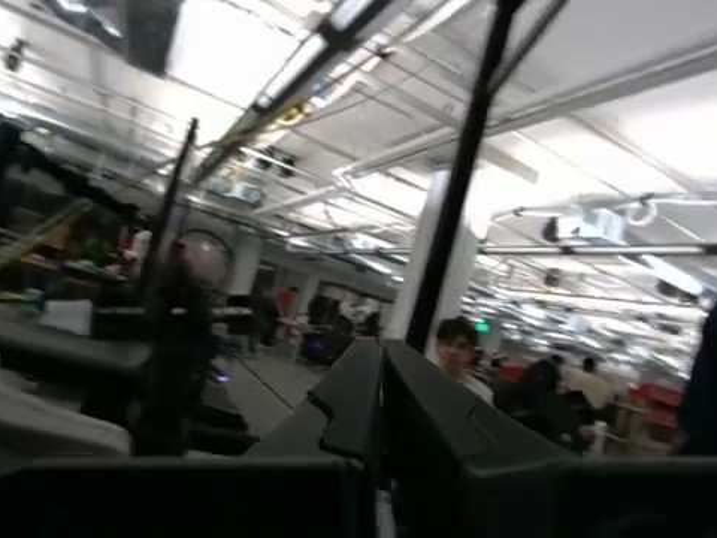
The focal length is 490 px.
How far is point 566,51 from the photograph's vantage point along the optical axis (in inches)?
113.00

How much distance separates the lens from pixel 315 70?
97.35 inches

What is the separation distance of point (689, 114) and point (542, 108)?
89.5cm

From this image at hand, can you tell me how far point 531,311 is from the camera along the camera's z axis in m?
5.21

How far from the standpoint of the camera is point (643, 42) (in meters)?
2.64

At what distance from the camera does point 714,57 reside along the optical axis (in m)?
2.38

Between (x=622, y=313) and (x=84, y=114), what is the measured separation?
5.80 metres

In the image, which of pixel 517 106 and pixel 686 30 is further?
pixel 517 106

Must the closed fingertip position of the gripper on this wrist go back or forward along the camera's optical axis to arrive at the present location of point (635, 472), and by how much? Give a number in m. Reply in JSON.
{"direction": "back", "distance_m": 0.074}

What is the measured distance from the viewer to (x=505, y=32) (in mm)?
878

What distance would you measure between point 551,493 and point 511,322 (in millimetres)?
5433

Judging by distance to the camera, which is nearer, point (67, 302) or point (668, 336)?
point (67, 302)

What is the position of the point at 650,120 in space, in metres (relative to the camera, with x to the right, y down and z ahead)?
(1.954, -0.997, 3.323)

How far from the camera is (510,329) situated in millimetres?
5201

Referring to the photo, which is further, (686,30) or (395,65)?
(395,65)

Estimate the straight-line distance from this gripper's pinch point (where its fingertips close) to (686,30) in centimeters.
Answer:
312.6

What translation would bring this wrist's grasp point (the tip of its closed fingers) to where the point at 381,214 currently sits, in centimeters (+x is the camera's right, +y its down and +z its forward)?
(23.8, -61.4, 521.0)

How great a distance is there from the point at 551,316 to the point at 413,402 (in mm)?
5535

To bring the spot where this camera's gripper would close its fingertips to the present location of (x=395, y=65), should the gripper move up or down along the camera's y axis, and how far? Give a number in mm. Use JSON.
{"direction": "up", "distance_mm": 1521}

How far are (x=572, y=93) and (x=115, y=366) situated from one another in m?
3.01

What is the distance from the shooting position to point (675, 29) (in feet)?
8.18

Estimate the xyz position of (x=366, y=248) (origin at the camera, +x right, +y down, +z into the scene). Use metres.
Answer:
(0.081, -0.220, 5.346)

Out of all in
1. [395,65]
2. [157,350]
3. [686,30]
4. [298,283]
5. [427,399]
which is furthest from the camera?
[298,283]

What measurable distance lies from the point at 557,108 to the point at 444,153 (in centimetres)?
139.2

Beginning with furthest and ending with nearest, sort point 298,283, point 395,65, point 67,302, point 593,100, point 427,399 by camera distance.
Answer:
point 298,283 → point 395,65 → point 593,100 → point 67,302 → point 427,399

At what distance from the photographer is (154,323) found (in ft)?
1.74

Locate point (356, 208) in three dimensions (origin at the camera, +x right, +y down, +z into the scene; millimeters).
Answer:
(-34, -660, 5312)
